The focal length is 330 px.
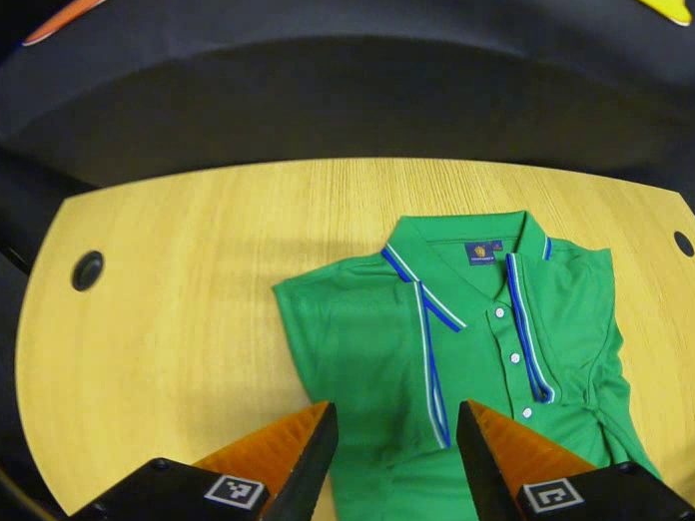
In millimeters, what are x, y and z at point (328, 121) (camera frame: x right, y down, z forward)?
(-26, -160, 299)

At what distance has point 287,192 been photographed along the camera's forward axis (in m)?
0.33

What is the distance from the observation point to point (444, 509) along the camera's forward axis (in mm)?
159

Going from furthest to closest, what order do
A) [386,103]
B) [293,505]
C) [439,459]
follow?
[386,103] > [439,459] > [293,505]

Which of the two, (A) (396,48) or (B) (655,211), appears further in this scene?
(B) (655,211)

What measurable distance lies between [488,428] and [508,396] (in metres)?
0.14

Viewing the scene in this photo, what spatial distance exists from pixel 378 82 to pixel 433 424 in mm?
327

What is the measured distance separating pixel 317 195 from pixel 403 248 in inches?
4.48

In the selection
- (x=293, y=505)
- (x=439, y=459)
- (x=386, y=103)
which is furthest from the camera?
(x=386, y=103)

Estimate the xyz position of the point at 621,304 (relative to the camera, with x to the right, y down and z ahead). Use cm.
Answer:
(29.7, 5.0, 25.2)

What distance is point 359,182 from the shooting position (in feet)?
1.10

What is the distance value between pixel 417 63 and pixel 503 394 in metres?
0.33

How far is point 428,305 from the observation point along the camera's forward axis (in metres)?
0.25

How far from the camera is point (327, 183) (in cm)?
33.5

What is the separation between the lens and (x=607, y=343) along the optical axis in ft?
0.72

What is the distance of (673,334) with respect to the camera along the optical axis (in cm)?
22.5

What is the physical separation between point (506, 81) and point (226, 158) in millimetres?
309

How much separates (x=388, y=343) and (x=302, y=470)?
0.16 m

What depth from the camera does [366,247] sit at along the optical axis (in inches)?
11.45

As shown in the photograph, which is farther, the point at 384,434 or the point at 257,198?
the point at 257,198

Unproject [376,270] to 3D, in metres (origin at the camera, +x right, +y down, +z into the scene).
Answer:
(0.025, 0.010, 0.273)

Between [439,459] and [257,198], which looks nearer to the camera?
[439,459]

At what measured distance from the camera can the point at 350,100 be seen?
0.903 ft
